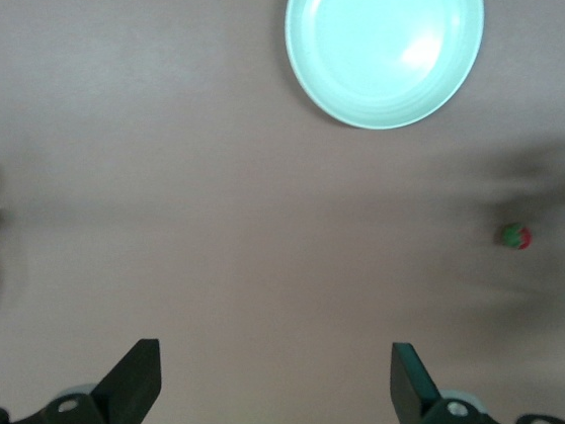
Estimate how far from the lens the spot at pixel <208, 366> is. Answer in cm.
54.3 cm

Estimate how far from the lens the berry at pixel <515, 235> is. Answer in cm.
46.8 cm

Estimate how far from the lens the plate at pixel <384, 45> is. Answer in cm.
41.3 cm

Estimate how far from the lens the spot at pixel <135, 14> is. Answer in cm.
41.2 cm

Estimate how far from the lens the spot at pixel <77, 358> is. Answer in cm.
54.1 cm

